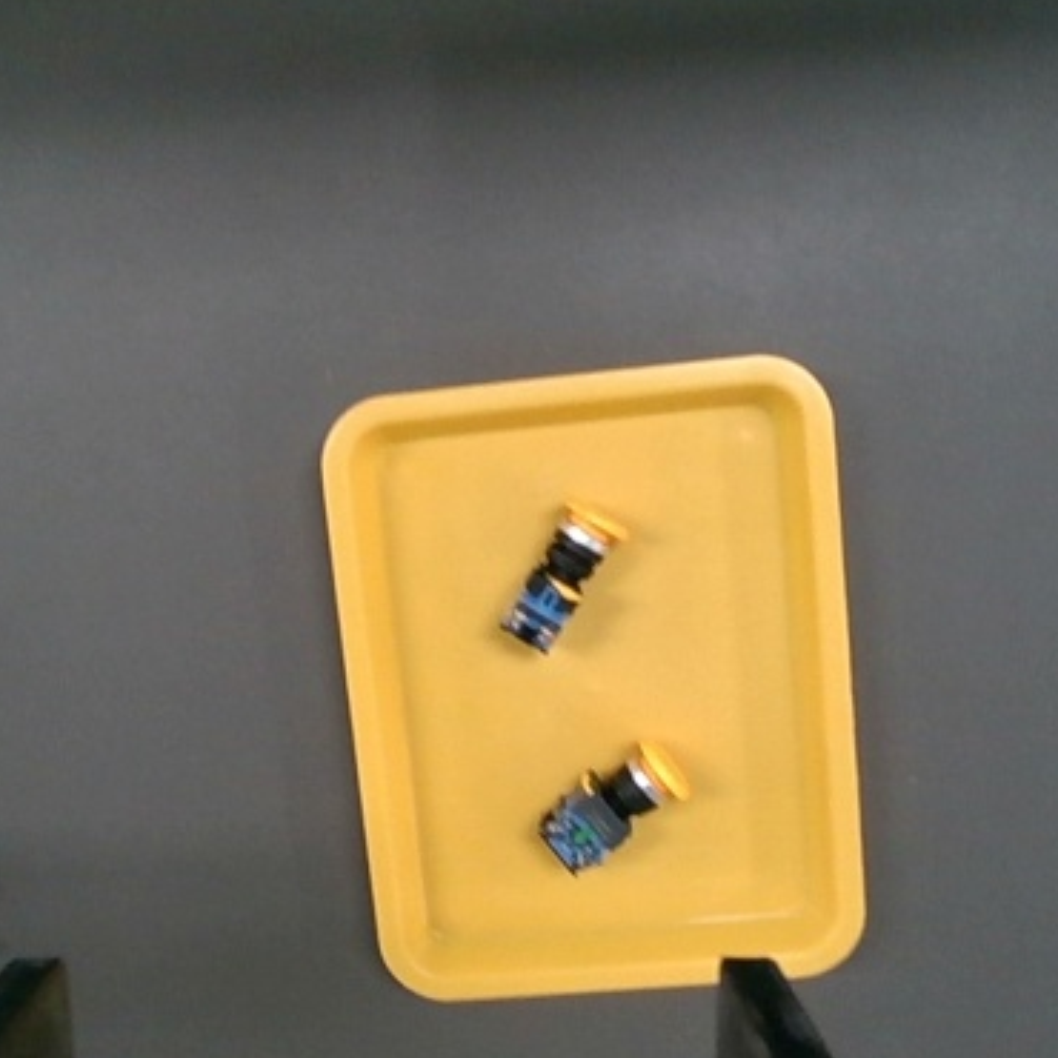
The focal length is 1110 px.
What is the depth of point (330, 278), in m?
0.60
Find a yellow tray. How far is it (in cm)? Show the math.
Location: (707, 639)
Endpoints: (570, 374), (631, 989)
Size in the image = √((631 − 570)² + (989 − 374)²) = 618 px
True size ≈ 33.6 cm
Depth = focal length × true size ÷ size in the image = 1110 × 33.6 ÷ 618 = 60.3 cm
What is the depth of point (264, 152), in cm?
59.7
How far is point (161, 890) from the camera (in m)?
0.66
